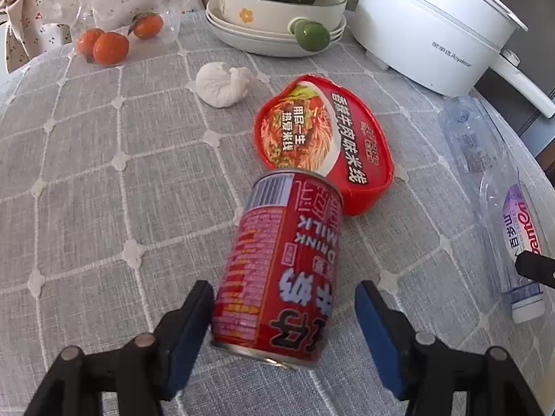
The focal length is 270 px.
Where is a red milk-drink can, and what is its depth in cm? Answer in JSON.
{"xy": [277, 266], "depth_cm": 9.9}
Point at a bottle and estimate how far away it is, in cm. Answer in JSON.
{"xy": [511, 222], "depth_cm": 15.7}
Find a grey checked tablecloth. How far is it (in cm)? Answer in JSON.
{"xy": [73, 204], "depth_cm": 13.8}
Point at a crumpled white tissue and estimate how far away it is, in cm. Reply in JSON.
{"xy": [224, 83], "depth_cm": 19.1}
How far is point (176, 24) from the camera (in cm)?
26.5
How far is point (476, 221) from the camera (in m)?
0.211
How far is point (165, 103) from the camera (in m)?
0.200
